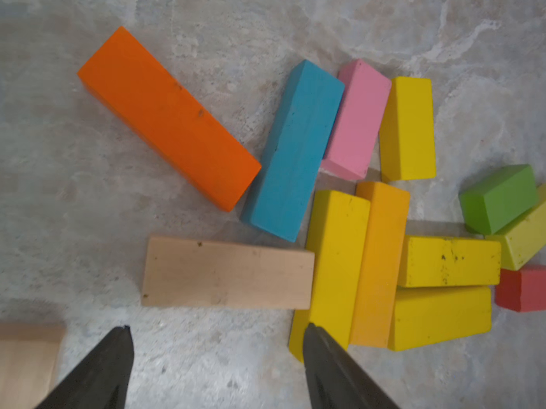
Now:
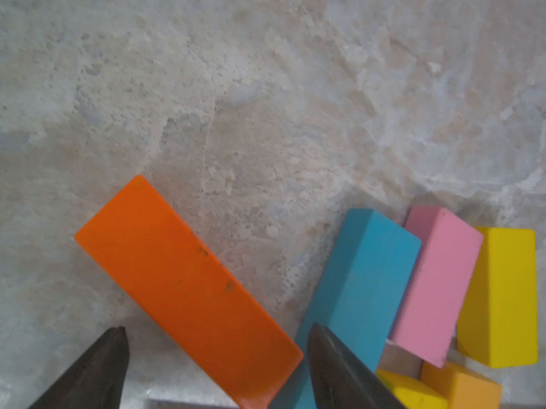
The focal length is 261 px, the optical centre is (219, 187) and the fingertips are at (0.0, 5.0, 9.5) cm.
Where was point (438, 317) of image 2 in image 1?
[359, 140]
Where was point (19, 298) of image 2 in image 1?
[38, 135]
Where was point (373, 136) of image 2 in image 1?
[306, 13]
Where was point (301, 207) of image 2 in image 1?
[253, 69]
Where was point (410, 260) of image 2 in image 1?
[337, 99]
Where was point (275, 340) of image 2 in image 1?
[239, 154]
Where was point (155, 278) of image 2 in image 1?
[143, 104]
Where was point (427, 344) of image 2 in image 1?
[352, 160]
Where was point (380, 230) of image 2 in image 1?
[312, 74]
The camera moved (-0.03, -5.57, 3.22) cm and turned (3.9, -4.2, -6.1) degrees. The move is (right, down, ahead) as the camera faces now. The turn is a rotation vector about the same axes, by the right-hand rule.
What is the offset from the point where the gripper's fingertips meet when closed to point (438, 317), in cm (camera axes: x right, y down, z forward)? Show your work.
In image 1: (359, 140)
Lens distortion: small, but non-square pixels can throw off triangulation
Estimated depth ≈ 11.1 cm
Right of the camera ≈ 9.4 cm
Down from the camera ≈ 5.1 cm
Offset = (right, down, depth) - fingertips = (9.4, 5.1, 11.1) - (0.0, 5.0, 9.5) = (9.4, 0.1, 1.6) cm
Would closing now pinch that exact spot? no
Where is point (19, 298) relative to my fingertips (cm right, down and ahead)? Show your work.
In image 1: (38, 135)
Lens distortion: small
Corrected for the turn = (38, 135) rotated by (-3.9, 4.2, 6.1) degrees = (72, 138)
Parallax in y = 138 - 298 = -160 px
Pixels from centre = 138 - 187 = -49 px
Depth = (focal length * move down - pixels from centre * move ahead) / parallax = (261 * (-5.57) - (-49) * 3.22) / (-160) = (-1453.77 - (-157.78)) / (-160) = -1295.99 / (-160) = 8.1 cm
Right of the camera ≈ -6.2 cm
Down from the camera ≈ 3.2 cm
Offset = (right, down, depth) - fingertips = (-6.2, 3.2, 8.1) - (0.0, 5.0, 9.5) = (-6.2, -1.8, -1.4) cm
Would closing now pinch that exact spot? no
